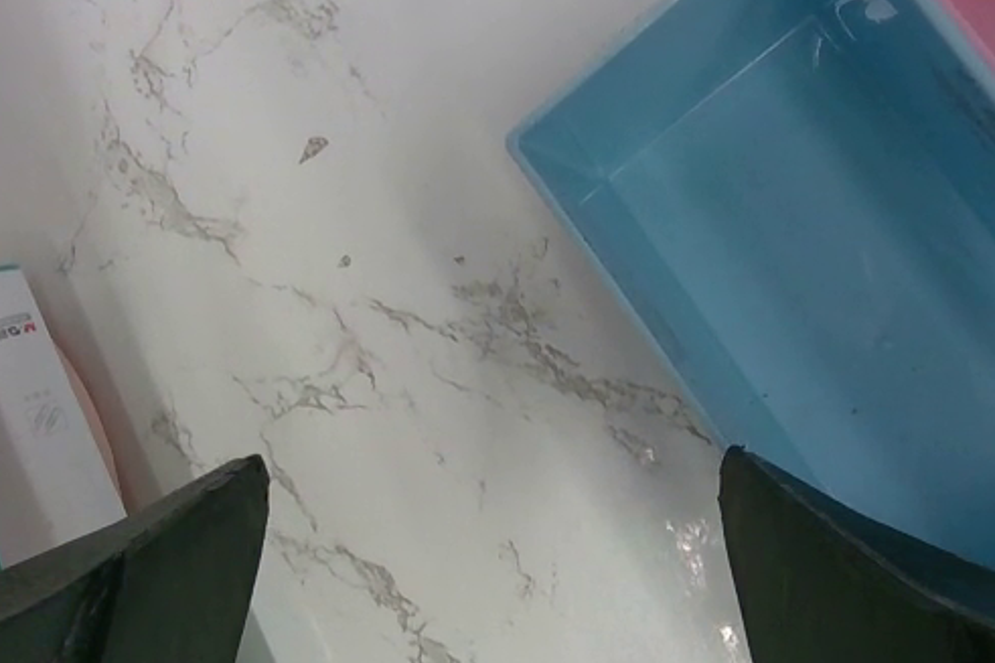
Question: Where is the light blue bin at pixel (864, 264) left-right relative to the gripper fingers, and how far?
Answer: right 9.7 cm

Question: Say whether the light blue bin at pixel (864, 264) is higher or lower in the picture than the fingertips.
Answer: higher

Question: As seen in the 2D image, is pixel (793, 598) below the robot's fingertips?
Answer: yes

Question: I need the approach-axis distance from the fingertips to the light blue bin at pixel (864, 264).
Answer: 7.2 cm

